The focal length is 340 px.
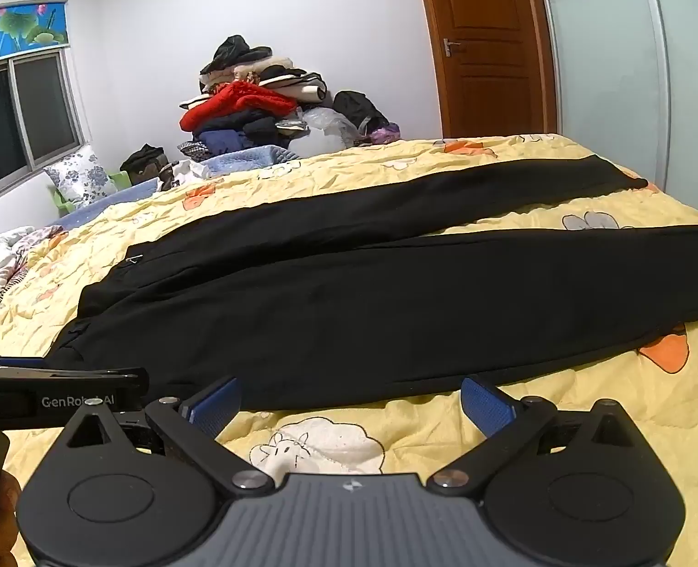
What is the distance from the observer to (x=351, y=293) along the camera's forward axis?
32.6 cm

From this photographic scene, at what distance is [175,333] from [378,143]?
2.21m

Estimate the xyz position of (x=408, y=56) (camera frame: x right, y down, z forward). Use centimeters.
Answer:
(42.8, -170.5, 212.9)

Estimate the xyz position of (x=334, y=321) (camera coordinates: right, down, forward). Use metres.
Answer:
(-0.012, 0.033, 0.299)

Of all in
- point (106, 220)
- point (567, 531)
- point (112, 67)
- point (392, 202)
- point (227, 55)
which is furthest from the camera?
point (112, 67)

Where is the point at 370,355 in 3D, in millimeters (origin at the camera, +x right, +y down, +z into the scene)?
(17, 57, 266)

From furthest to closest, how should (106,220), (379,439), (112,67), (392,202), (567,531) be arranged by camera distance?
(112,67) → (106,220) → (392,202) → (379,439) → (567,531)

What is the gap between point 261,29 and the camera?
2083 mm

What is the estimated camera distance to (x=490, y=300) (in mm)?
296

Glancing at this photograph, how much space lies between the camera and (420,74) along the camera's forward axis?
7.203ft

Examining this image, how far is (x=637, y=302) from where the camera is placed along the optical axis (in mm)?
257

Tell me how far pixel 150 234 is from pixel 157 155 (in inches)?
104.89

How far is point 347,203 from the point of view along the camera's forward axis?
1.659 ft

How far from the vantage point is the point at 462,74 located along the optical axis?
2.11 meters

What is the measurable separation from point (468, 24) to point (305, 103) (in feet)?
4.49

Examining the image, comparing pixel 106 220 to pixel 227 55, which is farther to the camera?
pixel 227 55

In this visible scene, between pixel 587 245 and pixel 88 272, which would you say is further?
pixel 88 272

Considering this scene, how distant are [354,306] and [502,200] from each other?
0.997ft

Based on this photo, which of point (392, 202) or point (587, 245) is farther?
point (392, 202)

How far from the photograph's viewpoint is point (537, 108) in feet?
7.00

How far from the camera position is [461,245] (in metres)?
0.37

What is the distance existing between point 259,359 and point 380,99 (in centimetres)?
255.3

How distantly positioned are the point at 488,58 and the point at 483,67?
3.77 inches
